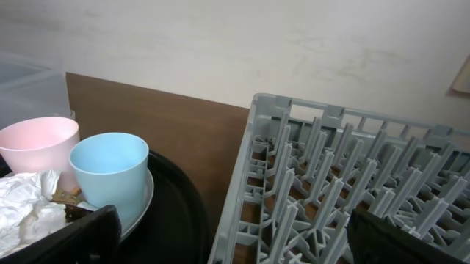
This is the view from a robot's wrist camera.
Say whether the arm needs to shift left or right to align with the light-blue cup at pixel x=110, y=155.

left

Is the pink cup at pixel x=40, y=139 on the gripper's right or left side?

left

how far do the fingers have to go forward to get to the pink cup at pixel x=40, y=139

18.9 centimeters

How far away along the pointing direction is the light-blue cup at pixel x=110, y=155 from the gripper fingertips?

18.4 centimeters

